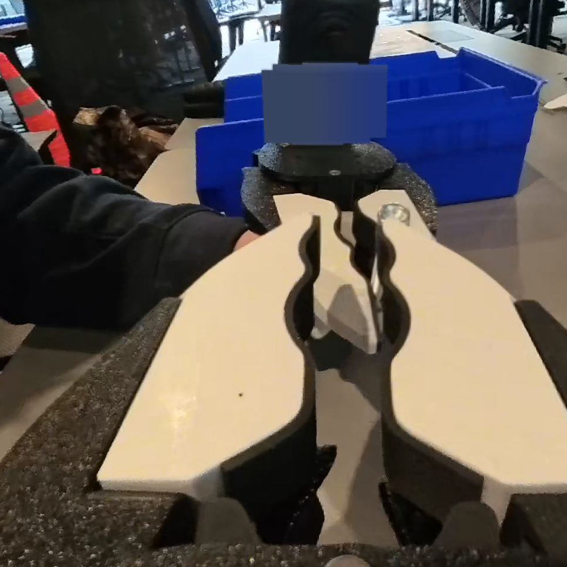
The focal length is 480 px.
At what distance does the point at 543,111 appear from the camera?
0.61 metres

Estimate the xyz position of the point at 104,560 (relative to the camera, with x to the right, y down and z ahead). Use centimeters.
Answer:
(-2.0, 3.1, 5.9)

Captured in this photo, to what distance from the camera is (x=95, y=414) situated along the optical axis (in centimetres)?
7.7

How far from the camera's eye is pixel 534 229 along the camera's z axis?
14.17 inches

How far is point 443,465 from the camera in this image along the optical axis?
0.211 ft

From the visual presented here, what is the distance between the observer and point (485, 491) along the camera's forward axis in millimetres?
61

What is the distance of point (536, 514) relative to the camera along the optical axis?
56mm

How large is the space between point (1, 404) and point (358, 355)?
0.21 meters

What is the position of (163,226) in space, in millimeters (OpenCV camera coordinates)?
(-76, -39, 326)

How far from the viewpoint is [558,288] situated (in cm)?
29.6

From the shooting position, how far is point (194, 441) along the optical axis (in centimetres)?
7.1

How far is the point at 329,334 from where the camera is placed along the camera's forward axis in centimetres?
30.1

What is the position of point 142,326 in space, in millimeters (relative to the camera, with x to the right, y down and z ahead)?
(-25, 7, 92)
